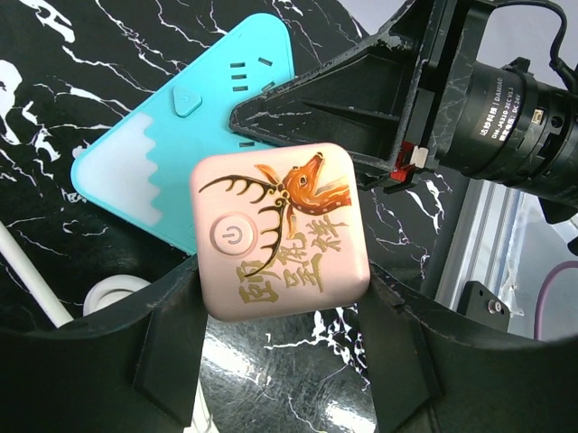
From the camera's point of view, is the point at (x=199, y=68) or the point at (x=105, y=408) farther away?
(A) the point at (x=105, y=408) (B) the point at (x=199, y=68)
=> B
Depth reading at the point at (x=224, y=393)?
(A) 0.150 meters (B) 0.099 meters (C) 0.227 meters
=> C
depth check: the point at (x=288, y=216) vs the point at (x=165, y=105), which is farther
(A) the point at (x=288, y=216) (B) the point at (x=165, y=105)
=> B
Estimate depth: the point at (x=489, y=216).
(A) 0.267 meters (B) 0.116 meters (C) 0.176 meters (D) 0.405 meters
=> D
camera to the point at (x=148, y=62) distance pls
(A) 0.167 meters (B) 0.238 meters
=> B
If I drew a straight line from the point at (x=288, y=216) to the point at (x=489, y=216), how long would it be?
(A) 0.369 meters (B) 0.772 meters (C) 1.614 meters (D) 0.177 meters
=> A
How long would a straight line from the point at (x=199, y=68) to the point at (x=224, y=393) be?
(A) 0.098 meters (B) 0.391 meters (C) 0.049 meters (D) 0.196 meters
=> D
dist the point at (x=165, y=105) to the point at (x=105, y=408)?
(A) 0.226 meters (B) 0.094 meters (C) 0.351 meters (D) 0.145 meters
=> D
